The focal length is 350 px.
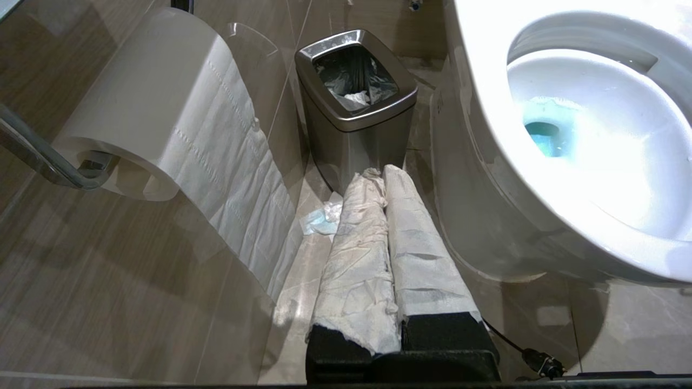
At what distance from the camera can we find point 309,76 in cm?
67.1

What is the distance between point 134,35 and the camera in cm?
21.8

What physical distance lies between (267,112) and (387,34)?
0.627m

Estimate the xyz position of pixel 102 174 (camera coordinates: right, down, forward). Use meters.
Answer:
(-0.123, -0.013, 0.176)

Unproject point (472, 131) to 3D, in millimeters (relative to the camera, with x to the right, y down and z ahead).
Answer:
(172, -93, 476)

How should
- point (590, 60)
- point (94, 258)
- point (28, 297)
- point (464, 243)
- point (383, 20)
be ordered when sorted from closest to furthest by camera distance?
point (28, 297)
point (94, 258)
point (590, 60)
point (464, 243)
point (383, 20)

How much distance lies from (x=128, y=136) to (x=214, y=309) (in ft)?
1.150

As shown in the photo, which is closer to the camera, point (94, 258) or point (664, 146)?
point (94, 258)

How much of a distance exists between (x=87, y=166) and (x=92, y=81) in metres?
0.115

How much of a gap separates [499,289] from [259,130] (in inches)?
24.99

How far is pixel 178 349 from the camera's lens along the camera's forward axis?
39.4 centimetres

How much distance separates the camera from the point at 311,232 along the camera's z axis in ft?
2.696

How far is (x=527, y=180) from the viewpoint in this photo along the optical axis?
1.272 ft

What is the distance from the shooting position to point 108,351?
0.952 ft

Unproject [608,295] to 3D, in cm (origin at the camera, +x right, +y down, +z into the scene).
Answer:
(54.2, 20.0, 71.9)

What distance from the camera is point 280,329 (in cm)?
71.8

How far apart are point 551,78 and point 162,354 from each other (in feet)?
2.324

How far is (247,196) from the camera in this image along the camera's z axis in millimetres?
295

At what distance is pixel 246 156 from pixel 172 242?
15.2 cm

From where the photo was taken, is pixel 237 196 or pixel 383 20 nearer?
pixel 237 196

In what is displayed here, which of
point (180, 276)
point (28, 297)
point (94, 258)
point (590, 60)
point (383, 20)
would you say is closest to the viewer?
point (28, 297)

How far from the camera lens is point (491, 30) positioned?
51.5 cm
